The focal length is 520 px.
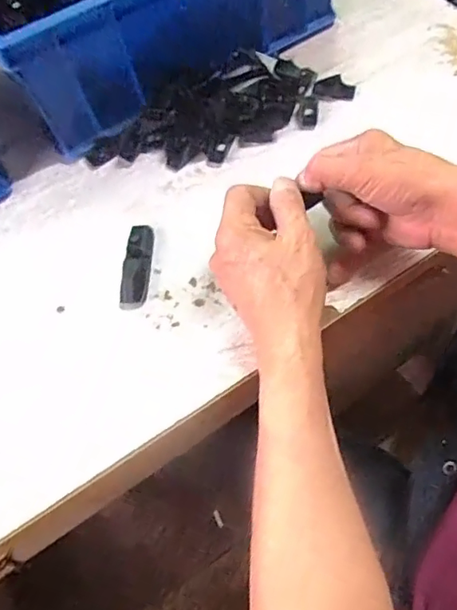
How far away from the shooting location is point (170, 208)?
1.580 feet

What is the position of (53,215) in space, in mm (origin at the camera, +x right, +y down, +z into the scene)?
(-154, -80, 497)

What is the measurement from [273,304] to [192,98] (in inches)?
10.21

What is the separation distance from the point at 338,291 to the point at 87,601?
3.021 feet

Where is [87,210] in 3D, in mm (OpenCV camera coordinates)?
(-124, -86, 496)

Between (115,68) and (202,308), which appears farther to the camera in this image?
(115,68)

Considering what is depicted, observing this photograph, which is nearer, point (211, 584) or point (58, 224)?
point (58, 224)

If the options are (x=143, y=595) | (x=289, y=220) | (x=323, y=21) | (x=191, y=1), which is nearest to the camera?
(x=289, y=220)

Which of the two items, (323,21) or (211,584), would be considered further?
(211,584)

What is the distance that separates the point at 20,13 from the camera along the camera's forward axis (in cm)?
55.9

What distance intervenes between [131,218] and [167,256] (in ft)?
0.193

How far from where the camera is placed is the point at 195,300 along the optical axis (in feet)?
1.416

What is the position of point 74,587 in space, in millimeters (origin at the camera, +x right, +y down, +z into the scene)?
(-289, 544, 1043)

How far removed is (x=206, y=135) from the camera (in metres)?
0.503

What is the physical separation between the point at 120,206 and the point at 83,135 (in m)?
0.080

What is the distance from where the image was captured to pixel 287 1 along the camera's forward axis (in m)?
0.519

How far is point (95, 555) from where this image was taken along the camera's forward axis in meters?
1.072

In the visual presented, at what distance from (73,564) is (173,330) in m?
0.844

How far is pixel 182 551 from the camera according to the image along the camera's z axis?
107.9 cm

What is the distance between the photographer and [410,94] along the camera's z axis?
50.5 centimetres

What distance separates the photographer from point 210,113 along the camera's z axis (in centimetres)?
49.9

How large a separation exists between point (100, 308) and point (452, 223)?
279 mm

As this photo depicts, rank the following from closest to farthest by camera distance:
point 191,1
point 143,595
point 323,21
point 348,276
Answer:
point 348,276 < point 191,1 < point 323,21 < point 143,595
